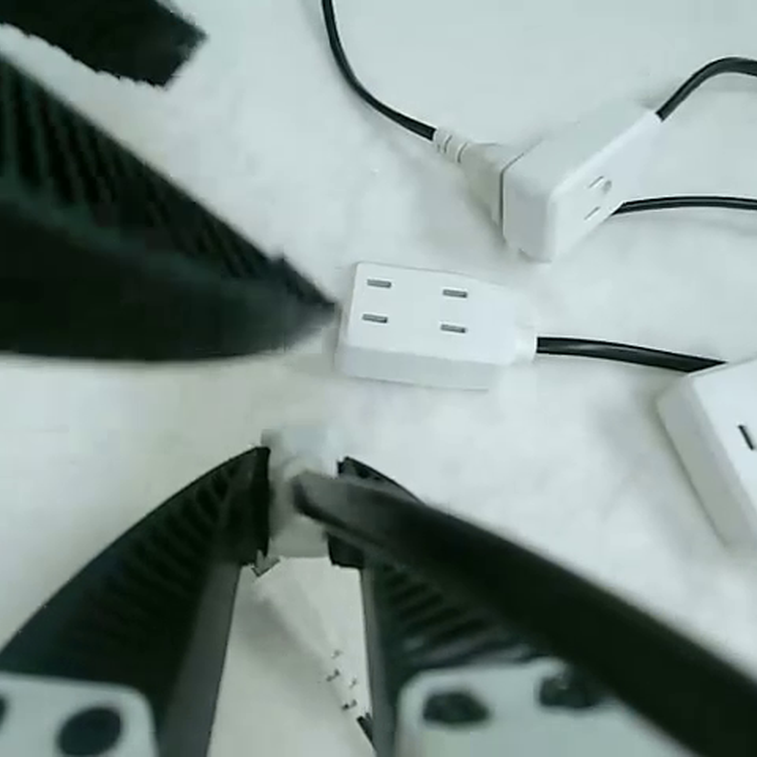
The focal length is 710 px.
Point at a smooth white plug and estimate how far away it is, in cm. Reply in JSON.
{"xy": [418, 327], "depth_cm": 20.6}
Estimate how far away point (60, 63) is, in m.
0.28
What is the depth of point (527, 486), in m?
0.19
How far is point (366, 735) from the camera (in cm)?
16.2
